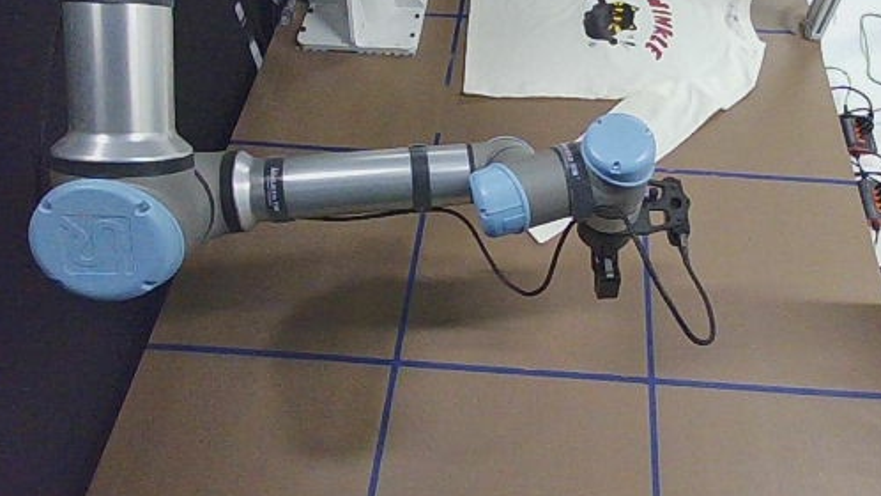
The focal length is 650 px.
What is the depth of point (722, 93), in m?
1.345
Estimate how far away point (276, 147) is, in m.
1.261
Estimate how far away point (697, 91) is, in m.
1.333
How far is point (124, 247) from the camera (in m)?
0.566
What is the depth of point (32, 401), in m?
0.869
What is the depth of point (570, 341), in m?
1.043
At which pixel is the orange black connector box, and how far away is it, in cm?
(857, 128), 138.1 cm
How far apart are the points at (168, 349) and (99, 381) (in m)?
0.104
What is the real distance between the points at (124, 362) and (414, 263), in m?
0.485
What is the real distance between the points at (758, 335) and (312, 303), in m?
0.729
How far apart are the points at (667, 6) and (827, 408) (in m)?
0.916
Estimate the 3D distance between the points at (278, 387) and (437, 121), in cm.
56.8
